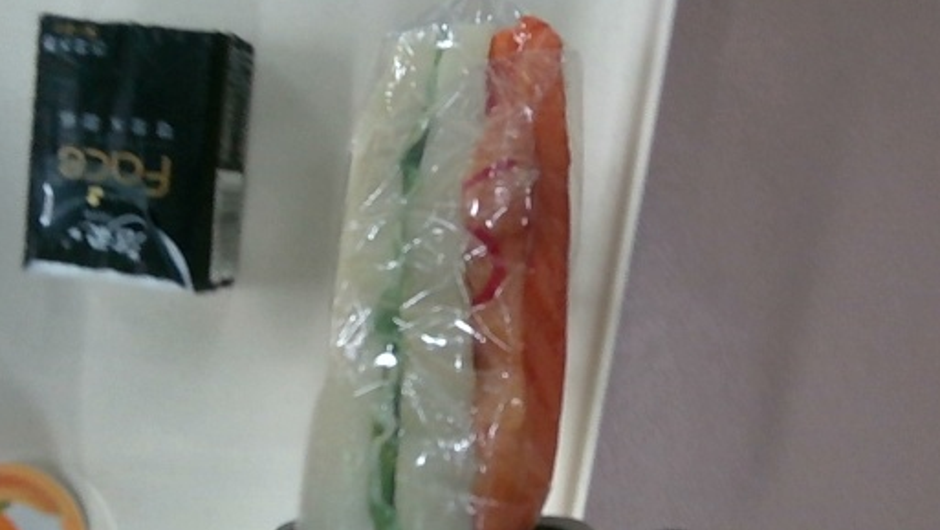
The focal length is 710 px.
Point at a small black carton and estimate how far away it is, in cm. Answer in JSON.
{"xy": [140, 132], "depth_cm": 18.8}
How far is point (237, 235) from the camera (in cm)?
21.3
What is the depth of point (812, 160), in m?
0.21
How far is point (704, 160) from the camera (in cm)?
21.5
